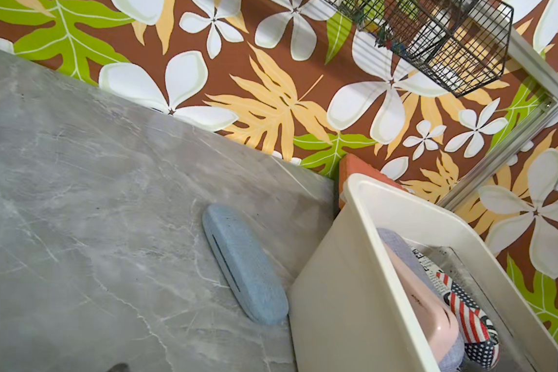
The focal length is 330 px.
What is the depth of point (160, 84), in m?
0.551
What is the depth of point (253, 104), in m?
0.610
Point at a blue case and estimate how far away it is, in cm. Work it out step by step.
Location: (249, 273)
Endpoints: (213, 204), (275, 324)
Span in the image = √((275 − 213)² + (324 − 204)²) = 135 px
Physical span ≈ 15.6 cm
Depth = focal length × physical span / span in the image = 330 × 15.6 / 135 = 38.1 cm
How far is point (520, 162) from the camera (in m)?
0.783
